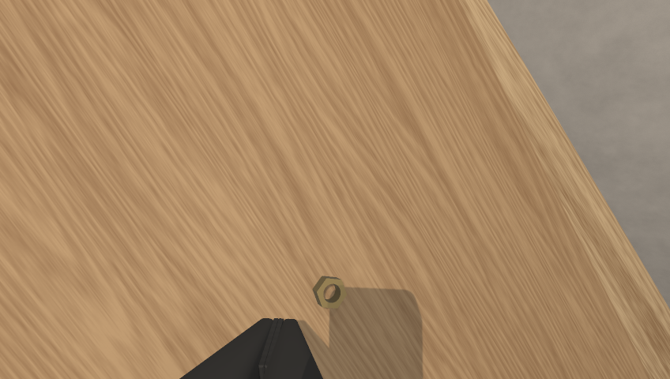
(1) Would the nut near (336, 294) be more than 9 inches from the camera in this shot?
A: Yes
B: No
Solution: B
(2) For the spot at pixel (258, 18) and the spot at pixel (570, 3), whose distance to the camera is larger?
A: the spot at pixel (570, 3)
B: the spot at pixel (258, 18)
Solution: A
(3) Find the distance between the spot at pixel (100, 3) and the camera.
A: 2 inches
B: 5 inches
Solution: B
